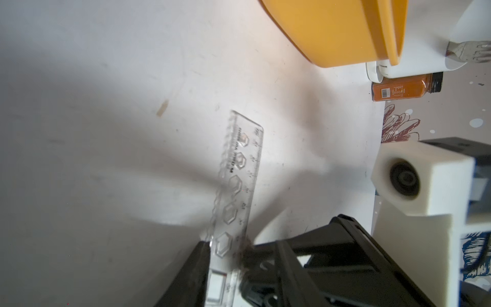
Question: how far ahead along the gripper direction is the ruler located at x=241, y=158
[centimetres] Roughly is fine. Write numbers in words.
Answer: Three centimetres

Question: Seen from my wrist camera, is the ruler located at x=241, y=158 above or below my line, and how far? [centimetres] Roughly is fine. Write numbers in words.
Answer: Three centimetres up

